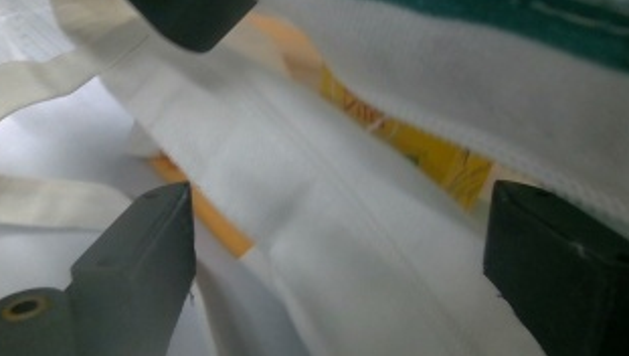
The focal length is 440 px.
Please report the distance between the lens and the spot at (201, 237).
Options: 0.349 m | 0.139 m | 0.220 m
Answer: 0.220 m
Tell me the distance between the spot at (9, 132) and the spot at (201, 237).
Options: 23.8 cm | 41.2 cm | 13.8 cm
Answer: 13.8 cm
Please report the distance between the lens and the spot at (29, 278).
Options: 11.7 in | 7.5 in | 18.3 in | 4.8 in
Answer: 7.5 in
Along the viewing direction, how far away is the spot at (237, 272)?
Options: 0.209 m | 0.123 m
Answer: 0.209 m
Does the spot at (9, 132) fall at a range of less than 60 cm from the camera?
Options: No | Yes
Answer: Yes
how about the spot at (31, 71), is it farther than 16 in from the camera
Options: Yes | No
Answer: No
